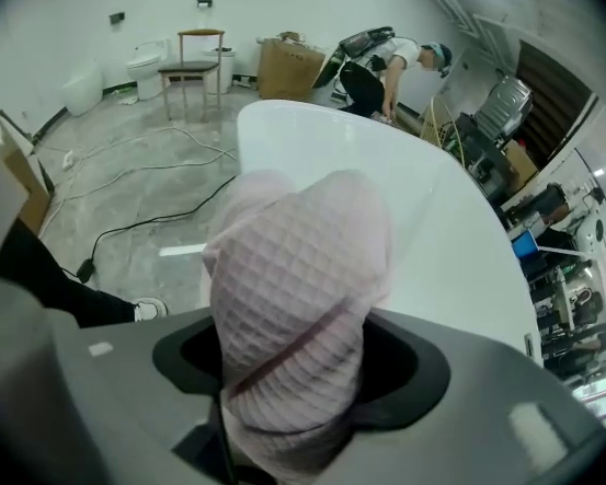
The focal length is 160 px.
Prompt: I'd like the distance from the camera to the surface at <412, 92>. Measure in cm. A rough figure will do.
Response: 219

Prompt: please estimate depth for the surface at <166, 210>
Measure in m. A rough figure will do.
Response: 0.63

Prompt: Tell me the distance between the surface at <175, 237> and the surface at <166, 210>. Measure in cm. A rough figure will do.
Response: 16

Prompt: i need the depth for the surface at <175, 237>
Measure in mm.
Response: 602

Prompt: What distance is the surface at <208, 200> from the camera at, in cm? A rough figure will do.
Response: 71

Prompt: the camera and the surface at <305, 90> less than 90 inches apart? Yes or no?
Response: Yes

